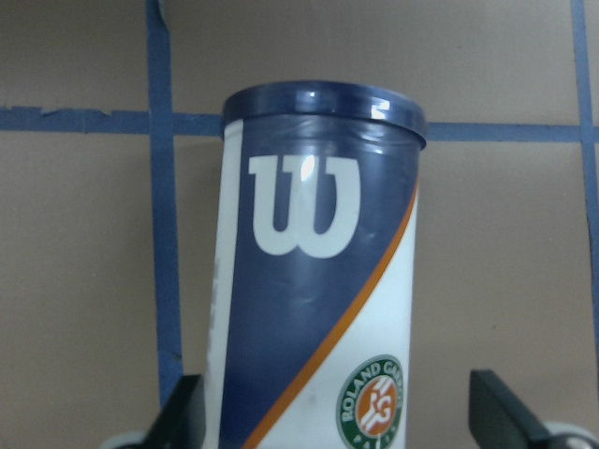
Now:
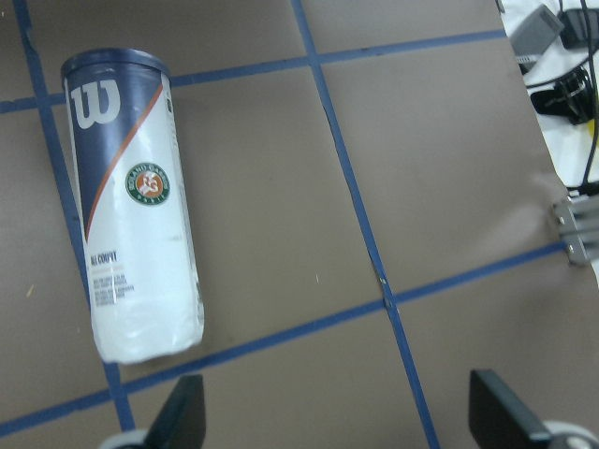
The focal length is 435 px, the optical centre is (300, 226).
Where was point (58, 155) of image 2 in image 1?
[168, 230]
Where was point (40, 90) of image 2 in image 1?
[161, 102]
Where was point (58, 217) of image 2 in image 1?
[146, 345]
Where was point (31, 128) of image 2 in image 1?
[130, 171]
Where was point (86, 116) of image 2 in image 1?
[279, 228]
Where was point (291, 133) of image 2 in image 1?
[536, 252]
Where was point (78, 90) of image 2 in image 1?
[270, 161]
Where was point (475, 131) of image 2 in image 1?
out of view
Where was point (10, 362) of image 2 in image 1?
out of view
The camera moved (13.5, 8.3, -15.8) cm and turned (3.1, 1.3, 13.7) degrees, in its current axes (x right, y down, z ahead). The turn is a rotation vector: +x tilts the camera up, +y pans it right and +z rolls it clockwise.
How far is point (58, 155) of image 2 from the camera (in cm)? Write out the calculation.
Same point in image 1: (168, 230)
Lens distortion: small
With the camera's turn undone = (168, 230) rotated by (-3.1, -1.3, -13.7) degrees = (164, 286)
Parallax in y = 286 - 155 = 131 px
Pixels from centre = 286 - 226 = 60 px
Depth = (focal length * move down - pixels from centre * move ahead) / parallax = (435 * 8.3 - 60 * (-15.8)) / 131 = (3610.5 - (-948)) / 131 = 4558.5 / 131 = 34.8 cm
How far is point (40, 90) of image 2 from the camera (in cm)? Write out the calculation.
Same point in image 1: (161, 102)
Lens distortion: small
With the camera's turn undone = (161, 102) rotated by (-3.1, -1.3, -13.7) degrees = (129, 163)
Parallax in x = 129 - 40 = 89 px
Pixels from centre = 129 - 300 = -171 px
Depth = (focal length * move right - pixels from centre * move ahead) / parallax = (435 * 13.5 - (-171) * (-15.8)) / 89 = (5872.5 - 2701.8) / 89 = 3170.7 / 89 = 35.6 cm
